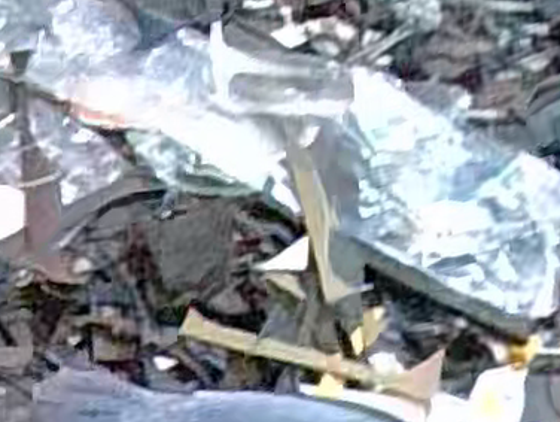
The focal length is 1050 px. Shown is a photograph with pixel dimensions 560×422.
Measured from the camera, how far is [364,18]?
0.963m

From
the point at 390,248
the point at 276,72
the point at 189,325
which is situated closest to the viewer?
the point at 189,325

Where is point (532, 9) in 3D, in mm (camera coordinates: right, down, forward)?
(236, -191, 1025)

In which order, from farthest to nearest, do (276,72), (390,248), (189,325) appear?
(276,72), (390,248), (189,325)

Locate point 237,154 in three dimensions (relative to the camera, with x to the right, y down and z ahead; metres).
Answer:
(-0.034, -0.045, 0.836)

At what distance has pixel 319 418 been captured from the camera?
54.0 cm

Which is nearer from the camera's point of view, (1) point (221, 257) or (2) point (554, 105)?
(1) point (221, 257)

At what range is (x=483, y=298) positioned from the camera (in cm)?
79.2

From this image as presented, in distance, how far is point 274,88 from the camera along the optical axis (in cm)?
89.7

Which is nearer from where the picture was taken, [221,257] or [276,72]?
[221,257]

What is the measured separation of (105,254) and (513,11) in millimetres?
479

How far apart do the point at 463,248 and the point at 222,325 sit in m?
0.200

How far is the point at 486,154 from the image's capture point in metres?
0.851

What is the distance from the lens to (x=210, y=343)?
2.371ft

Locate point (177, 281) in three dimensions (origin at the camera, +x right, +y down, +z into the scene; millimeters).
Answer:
(-74, 51, 764)

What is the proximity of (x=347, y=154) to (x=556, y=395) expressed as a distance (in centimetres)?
22.9

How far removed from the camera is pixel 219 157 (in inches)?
32.63

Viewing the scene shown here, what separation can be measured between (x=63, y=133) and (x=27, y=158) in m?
0.040

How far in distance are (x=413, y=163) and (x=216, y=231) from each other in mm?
163

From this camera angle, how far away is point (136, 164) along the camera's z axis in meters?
0.825

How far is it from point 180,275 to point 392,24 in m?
0.345

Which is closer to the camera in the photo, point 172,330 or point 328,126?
point 172,330

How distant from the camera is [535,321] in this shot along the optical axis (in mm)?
785
